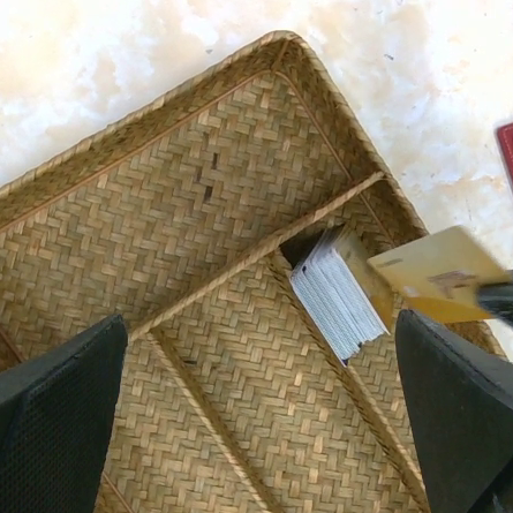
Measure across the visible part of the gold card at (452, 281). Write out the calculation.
Real size ≈ 4.9 cm
Endpoints: (411, 242), (489, 316)
Apparent size = √((489 − 411)² + (316 − 242)²) = 108 px
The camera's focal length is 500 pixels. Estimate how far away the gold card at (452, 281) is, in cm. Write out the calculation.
Depth = focal length × real size ÷ apparent size = 500 × 4.9 ÷ 108 = 22.7 cm
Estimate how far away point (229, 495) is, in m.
0.336
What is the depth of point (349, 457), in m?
0.348
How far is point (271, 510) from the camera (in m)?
0.331
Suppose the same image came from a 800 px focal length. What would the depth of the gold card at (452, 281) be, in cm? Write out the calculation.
Depth = focal length × real size ÷ apparent size = 800 × 4.9 ÷ 108 = 36.3 cm
